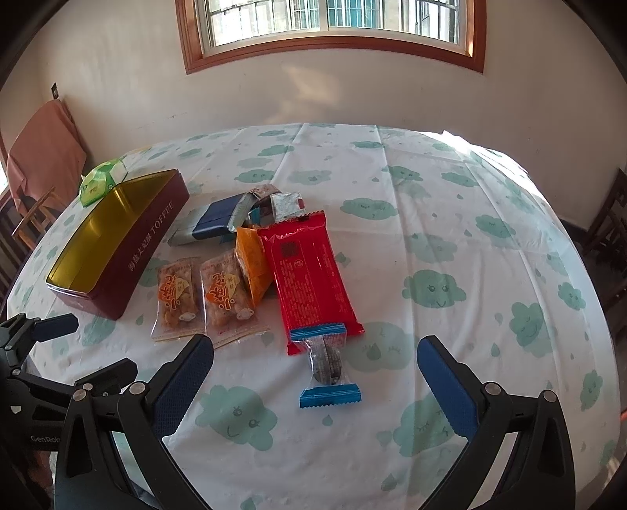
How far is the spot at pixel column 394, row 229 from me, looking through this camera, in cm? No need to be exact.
Seen from the camera, the spot at pixel column 394, row 229 lies at a depth of 26cm.

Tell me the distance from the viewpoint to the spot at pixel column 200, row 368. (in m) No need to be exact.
The spot at pixel column 200, row 368 lies at roughly 0.09m from the camera.

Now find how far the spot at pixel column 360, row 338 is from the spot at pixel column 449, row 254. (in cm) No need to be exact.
Measured in 3D, the distance from the spot at pixel column 449, row 254 to the spot at pixel column 360, row 338 is 14cm.

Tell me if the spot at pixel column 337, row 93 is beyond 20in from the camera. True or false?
True.

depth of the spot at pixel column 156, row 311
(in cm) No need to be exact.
The spot at pixel column 156, row 311 sits 21cm from the camera.

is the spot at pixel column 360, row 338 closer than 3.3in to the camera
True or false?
False.

